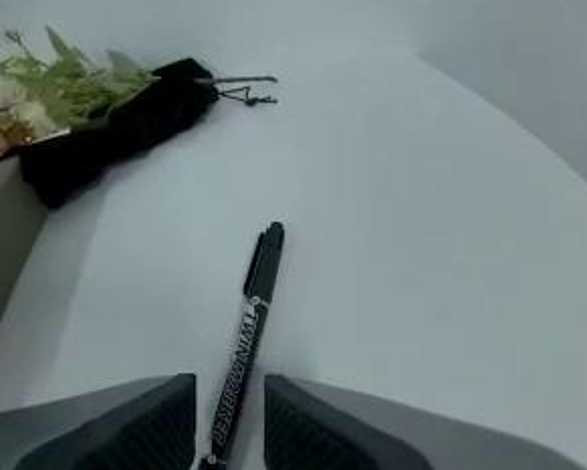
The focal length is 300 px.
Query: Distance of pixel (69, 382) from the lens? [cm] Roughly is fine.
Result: Relative to the camera, pixel (69, 382) sits at a depth of 11 centimetres.
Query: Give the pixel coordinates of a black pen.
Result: (249, 313)
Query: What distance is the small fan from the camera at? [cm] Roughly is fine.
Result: There isn't a small fan in this view.
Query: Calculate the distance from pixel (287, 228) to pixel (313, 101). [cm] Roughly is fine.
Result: Going straight from pixel (287, 228) to pixel (313, 101) covers 17 centimetres.
